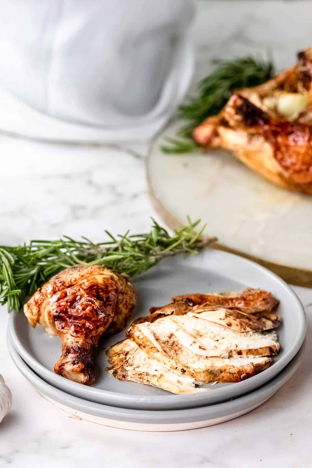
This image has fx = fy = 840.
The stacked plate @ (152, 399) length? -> Approx. 8.0 inches
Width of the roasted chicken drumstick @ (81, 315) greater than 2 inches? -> Yes
